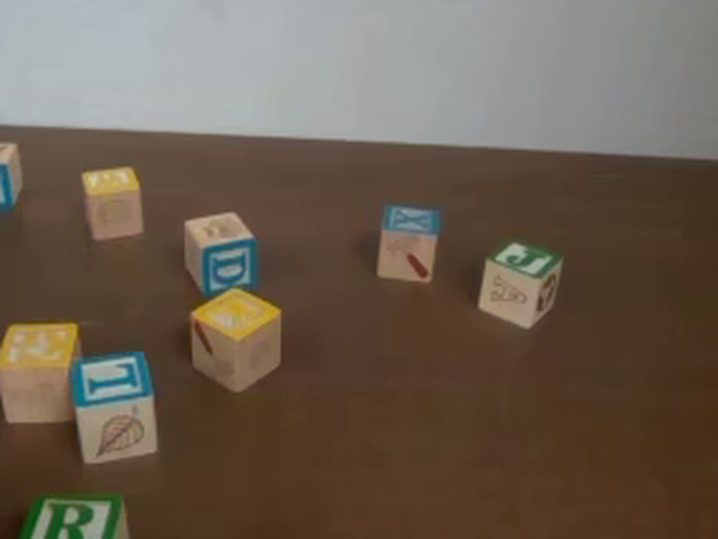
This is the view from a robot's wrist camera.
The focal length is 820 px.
For the plain-faced cube at column 117, row 431, the width is 30 millimeters.
In this image, the depth of the plain-faced cube at column 117, row 431 is roughly 328 millimeters.
The true width of the picture cube at column 236, row 320 is 39 millimeters.
